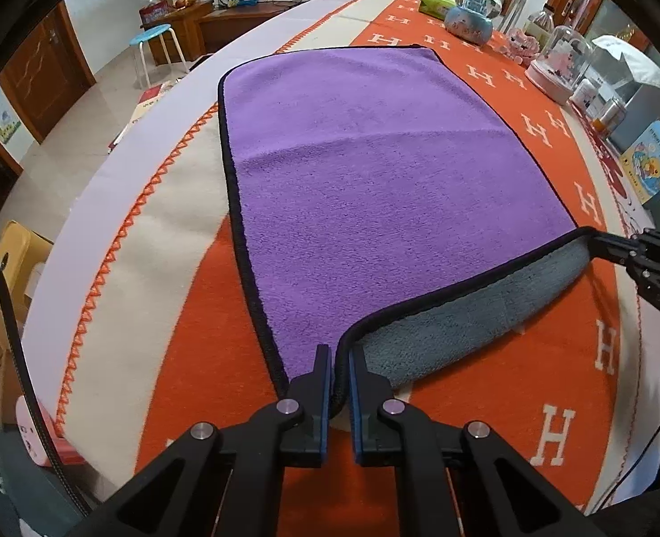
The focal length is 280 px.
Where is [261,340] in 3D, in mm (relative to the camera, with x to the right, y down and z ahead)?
(-35, 36, 133)

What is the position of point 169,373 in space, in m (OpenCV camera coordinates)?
(-0.090, 0.057, 0.126)

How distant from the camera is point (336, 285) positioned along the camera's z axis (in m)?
0.147

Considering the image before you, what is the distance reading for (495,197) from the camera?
0.184 metres

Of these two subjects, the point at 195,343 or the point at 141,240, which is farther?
the point at 141,240

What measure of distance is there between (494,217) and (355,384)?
16.3 cm

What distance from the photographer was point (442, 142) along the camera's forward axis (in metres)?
0.201

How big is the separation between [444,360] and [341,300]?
6.3cm

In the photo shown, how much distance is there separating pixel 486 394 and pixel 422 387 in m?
0.045

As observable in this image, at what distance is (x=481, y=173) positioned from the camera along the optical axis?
19.2 cm

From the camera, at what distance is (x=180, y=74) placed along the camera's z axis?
1.459 m

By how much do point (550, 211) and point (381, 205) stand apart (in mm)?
171

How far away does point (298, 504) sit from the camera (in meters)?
0.105

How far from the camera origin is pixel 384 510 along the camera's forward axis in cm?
10.6

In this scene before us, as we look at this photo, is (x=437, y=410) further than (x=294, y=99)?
No

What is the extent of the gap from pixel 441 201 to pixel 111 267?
234mm

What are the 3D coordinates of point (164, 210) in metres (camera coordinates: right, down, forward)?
(-0.115, -0.042, 0.164)

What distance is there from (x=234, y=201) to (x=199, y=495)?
15.7 centimetres

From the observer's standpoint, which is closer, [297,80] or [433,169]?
[433,169]

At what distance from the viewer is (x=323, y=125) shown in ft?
0.638

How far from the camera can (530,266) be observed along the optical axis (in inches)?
5.78

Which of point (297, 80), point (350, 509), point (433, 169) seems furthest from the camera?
point (297, 80)

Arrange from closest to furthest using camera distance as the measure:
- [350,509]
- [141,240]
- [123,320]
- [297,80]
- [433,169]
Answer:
[350,509]
[123,320]
[141,240]
[433,169]
[297,80]
